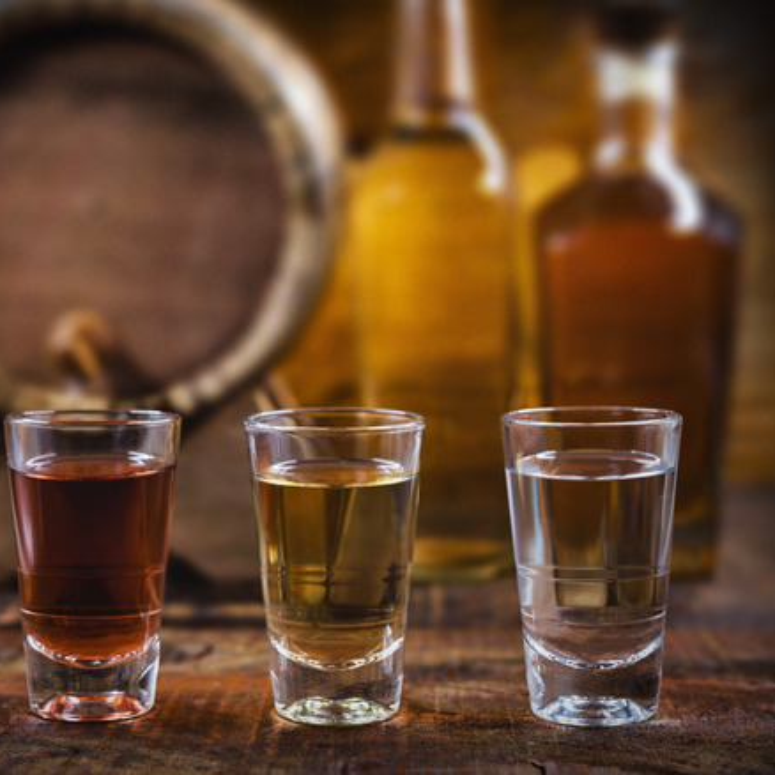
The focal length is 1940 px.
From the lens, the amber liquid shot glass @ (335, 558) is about 518 millimetres away.
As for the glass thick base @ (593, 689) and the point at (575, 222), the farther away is the point at (575, 222).
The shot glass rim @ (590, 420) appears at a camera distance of 545 millimetres.
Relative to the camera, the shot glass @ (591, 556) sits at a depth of 511 millimetres.
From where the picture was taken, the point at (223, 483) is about 700 millimetres away.
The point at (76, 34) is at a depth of 704 millimetres.
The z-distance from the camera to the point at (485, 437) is 723 millimetres.
